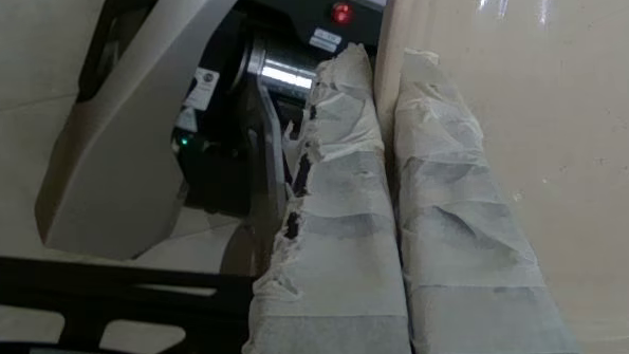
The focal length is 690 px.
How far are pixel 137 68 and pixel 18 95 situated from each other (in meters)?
0.343

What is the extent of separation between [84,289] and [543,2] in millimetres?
222

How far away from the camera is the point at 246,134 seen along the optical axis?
97.4cm

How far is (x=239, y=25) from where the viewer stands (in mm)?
949

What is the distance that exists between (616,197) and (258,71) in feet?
2.828

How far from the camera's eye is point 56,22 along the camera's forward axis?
108.9 centimetres

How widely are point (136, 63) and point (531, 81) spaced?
0.828 metres

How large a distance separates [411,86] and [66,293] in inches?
8.72

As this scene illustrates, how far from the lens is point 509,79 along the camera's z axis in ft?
0.432

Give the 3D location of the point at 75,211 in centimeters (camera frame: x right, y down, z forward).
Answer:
(-33.6, 4.8, 97.9)

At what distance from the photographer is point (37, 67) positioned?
111.7 cm

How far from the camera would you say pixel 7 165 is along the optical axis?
119.0cm

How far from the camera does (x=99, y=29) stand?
2.949ft

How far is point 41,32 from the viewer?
1090 mm

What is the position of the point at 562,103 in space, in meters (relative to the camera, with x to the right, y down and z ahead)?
(0.051, -0.015, 0.139)

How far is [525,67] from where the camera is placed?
0.132 metres

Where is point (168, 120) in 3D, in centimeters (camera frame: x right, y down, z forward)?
(-20.0, -7.8, 94.8)
